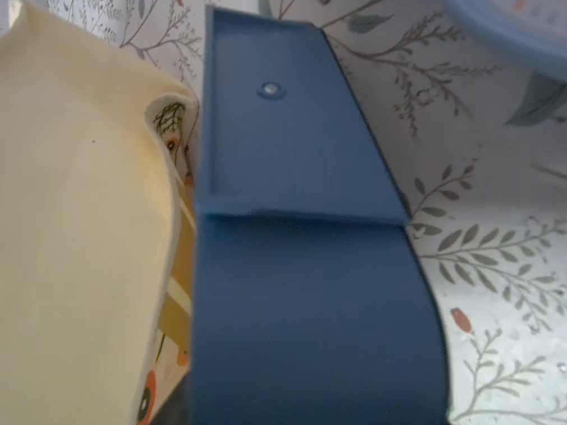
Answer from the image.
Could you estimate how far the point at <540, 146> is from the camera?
11.2 centimetres
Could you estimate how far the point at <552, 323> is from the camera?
12.2 centimetres
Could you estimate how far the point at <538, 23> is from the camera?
7.9 centimetres
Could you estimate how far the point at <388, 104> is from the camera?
15.1 centimetres
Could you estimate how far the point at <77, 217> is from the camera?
20.1 centimetres
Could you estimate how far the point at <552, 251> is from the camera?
11.7 centimetres
